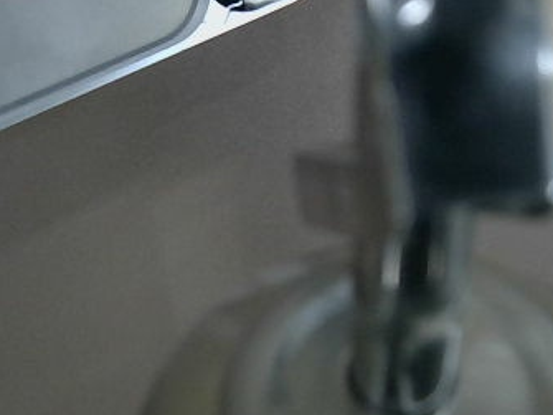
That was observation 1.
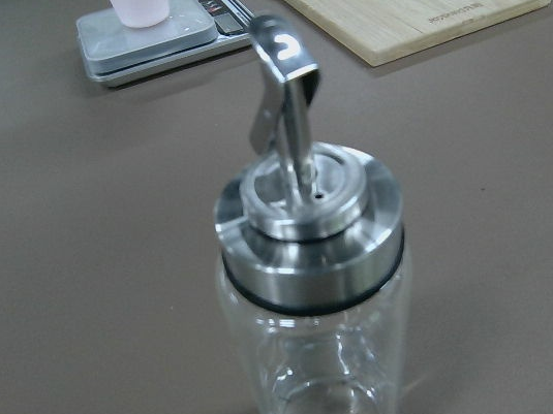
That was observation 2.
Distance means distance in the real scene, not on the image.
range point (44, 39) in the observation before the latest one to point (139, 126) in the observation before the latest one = 62 mm
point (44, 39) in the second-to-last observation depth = 224 mm
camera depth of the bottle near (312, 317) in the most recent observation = 122 mm
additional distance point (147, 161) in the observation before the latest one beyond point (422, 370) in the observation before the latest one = 133 mm
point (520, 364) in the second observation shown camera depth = 252 mm
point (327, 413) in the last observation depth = 156 mm
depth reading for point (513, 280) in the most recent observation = 290 mm
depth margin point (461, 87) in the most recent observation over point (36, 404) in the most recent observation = 173 mm
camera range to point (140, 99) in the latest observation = 517 mm
